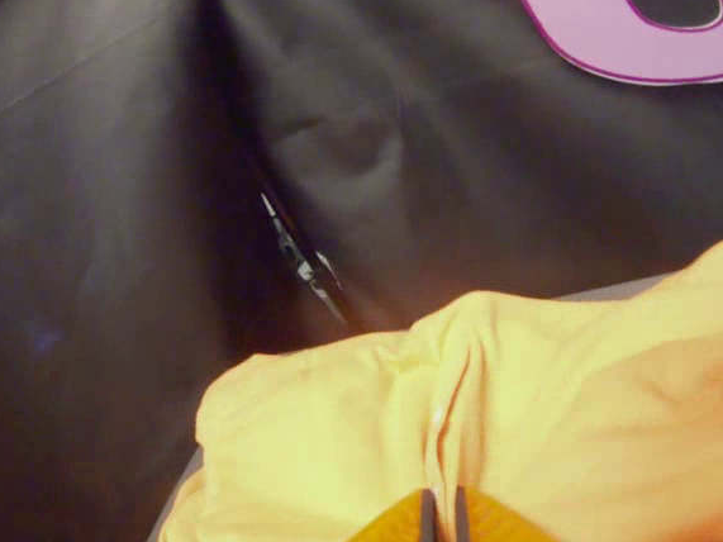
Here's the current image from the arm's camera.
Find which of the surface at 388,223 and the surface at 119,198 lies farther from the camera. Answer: The surface at 388,223.
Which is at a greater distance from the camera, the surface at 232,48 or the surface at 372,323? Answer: The surface at 372,323.
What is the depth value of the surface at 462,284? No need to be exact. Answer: Around 59 centimetres.
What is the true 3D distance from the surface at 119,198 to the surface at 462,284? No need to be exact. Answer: Around 47 centimetres.
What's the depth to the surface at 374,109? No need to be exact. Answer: Around 46 centimetres.
